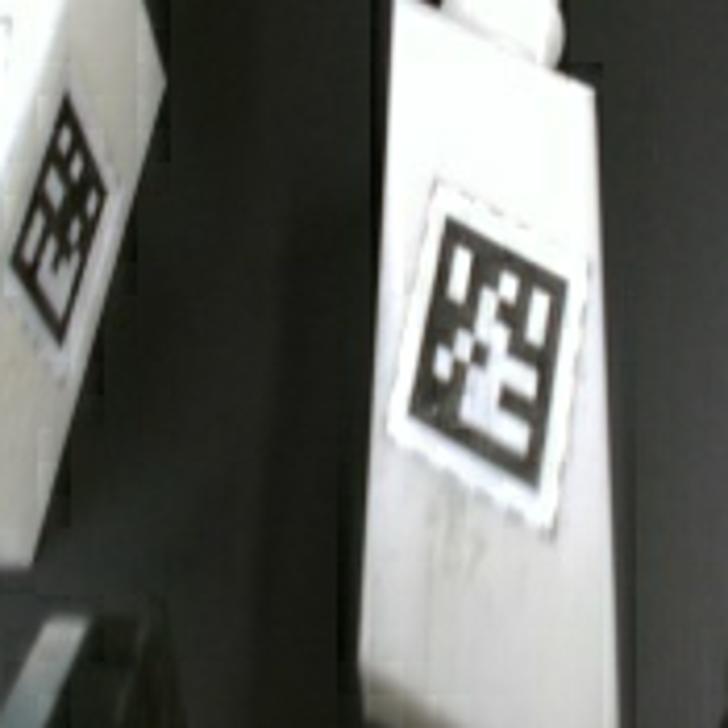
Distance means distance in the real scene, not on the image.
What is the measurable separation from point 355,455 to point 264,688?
0.029 meters

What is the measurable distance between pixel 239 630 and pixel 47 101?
2.39 inches

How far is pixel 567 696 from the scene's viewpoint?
85 mm

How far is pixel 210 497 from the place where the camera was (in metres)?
0.130

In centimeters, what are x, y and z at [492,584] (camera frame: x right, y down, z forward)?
(1.8, 1.7, 8.9)

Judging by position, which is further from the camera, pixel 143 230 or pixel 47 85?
pixel 143 230

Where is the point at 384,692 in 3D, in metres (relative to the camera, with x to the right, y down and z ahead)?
(0.003, 0.025, 0.090)

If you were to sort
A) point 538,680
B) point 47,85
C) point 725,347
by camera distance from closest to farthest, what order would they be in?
point 538,680, point 47,85, point 725,347

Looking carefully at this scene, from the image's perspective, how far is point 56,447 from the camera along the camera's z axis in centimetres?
12.9

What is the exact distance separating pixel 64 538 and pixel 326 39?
0.263ft

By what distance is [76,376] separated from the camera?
0.132 meters

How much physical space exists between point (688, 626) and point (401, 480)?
0.066 m

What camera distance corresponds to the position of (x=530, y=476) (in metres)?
0.092

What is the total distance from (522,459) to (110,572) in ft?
0.258

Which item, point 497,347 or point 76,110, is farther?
point 76,110

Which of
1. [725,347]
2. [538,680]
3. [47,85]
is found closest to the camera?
[538,680]

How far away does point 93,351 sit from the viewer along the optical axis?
13.6 centimetres

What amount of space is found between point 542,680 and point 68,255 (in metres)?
0.093

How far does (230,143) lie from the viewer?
5.76 inches

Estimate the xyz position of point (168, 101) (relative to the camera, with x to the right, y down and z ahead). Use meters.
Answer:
(-0.043, -0.033, 0.149)

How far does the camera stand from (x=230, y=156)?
0.146 metres

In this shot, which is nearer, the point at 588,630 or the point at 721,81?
the point at 588,630

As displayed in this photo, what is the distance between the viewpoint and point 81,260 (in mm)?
128
